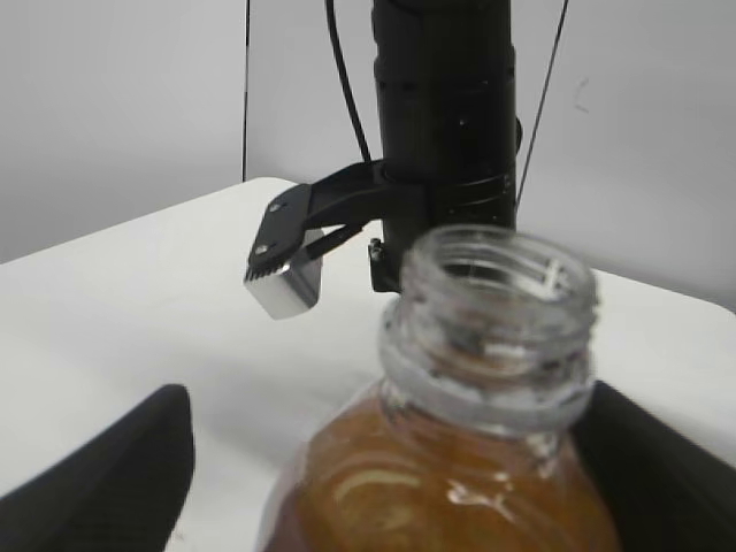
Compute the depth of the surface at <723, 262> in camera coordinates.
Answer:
About 586 millimeters
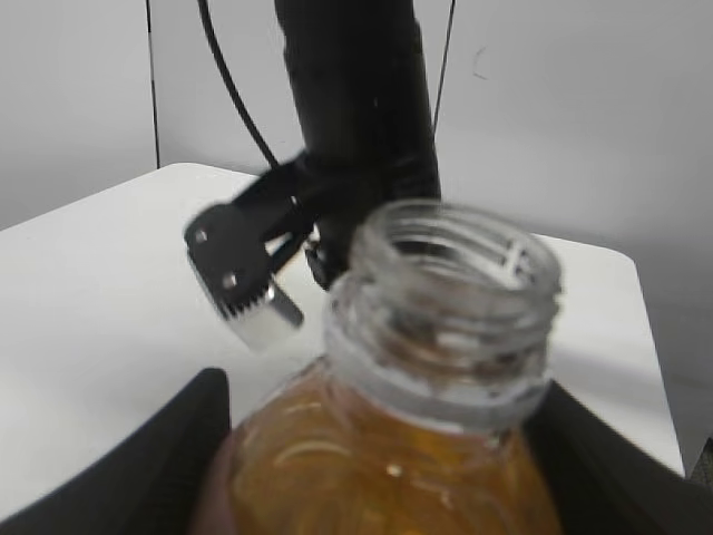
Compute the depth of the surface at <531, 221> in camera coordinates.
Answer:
About 652 millimeters
